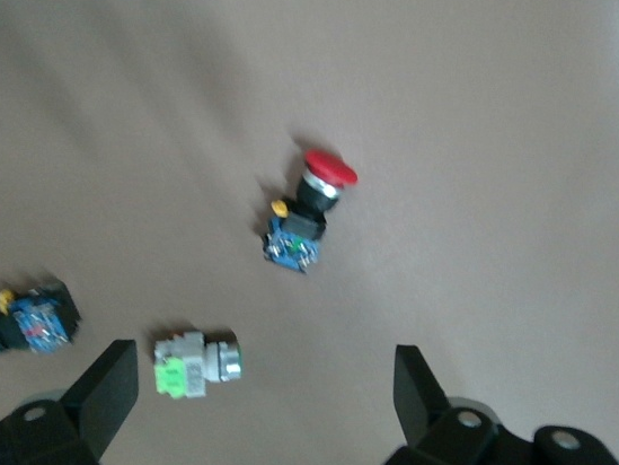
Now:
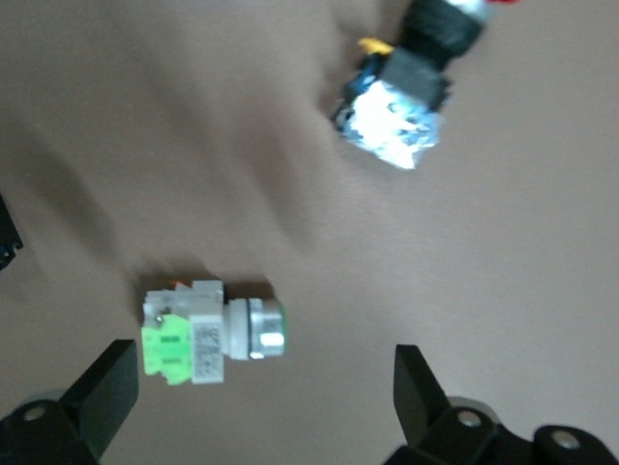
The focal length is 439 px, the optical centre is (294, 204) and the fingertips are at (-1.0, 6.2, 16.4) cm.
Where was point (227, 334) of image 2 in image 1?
[206, 366]
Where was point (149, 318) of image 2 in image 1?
[158, 359]
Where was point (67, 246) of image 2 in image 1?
[108, 319]
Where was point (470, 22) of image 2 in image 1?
[327, 198]
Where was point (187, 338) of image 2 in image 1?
[182, 370]
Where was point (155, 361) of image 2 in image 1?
[162, 385]
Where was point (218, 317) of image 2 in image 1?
[199, 357]
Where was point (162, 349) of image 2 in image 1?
[167, 377]
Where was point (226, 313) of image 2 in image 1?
[204, 353]
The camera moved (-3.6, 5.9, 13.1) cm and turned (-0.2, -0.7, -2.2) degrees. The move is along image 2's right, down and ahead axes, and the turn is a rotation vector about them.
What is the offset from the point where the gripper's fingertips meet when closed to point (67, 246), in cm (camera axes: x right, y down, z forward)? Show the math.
Same point in image 1: (108, 319)
Lens distortion: small
With the camera's turn undone = (108, 319) rotated by (0.2, 0.7, 2.2) degrees = (110, 310)
Parallax in y = 310 − 246 = 64 px
Pixels from centre = 310 − 204 = 106 px
Depth = (focal length × move down − pixels from centre × move ahead) / parallax = (439 × 5.9 − 106 × 13.1) / 64 = (2590.1 − 1388.6) / 64 = 1201.5 / 64 = 18.8 cm
Right of the camera = (x − centre x) × depth / focal length = (67 − 294) × 18.8 / 439 = -9.7 cm
Down from the camera = (y − centre y) × depth / focal length = (246 − 204) × 18.8 / 439 = 1.8 cm
Offset = (right, down, depth) − fingertips = (-9.7, 1.8, 18.8) − (-1.0, 6.2, 16.4) = (-8.7, -4.4, 2.4) cm
Between the fingers? no
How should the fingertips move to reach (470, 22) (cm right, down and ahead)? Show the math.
Same point in image 1: (327, 198)
Lens distortion: small
With the camera's turn undone = (327, 198) rotated by (0.2, 0.7, 2.2) degrees = (333, 198)
Parallax in y = 198 − 22 = 176 px
Pixels from centre = 198 − 204 = -6 px
Depth = (focal length × move down − pixels from centre × move ahead) / parallax = (439 × 5.9 − (-6) × 13.1) / 176 = (2590.1 − (-78.6)) / 176 = 2668.7 / 176 = 15.2 cm
Right of the camera = (x − centre x) × depth / focal length = (470 − 294) × 15.2 / 439 = 6.1 cm
Down from the camera = (y − centre y) × depth / focal length = (22 − 204) × 15.2 / 439 = -6.3 cm
Offset = (right, down, depth) − fingertips = (6.1, -6.3, 15.2) − (-1.0, 6.2, 16.4) = (7.1, -12.5, -1.2) cm
Between the fingers? no
